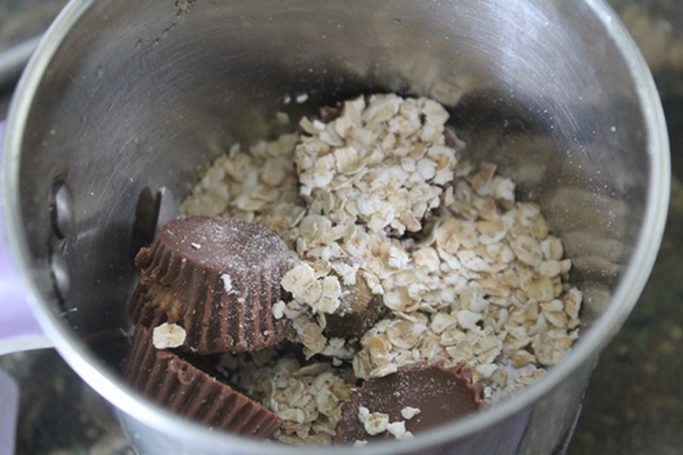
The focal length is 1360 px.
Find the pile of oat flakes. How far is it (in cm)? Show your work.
Position in the image: (398, 253)
Edge pixels: (204, 176), (575, 338)
Size in pixels = √((575 - 204)² + (338 - 176)²) = 405 px
True size ≈ 11.1 cm
Distance = focal length · true size / size in pixels = 1360 · 11.1 / 405 = 37.3 cm
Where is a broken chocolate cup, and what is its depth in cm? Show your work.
Position in the image: (213, 283)
Edge pixels: (135, 264), (282, 298)
Size in pixels = √((282 - 135)² + (298 - 264)²) = 151 px
True size ≈ 3.8 cm
Distance = focal length · true size / size in pixels = 1360 · 3.8 / 151 = 34.2 cm
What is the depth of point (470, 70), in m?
0.385
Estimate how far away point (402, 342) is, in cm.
36.0
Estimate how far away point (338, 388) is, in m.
0.362
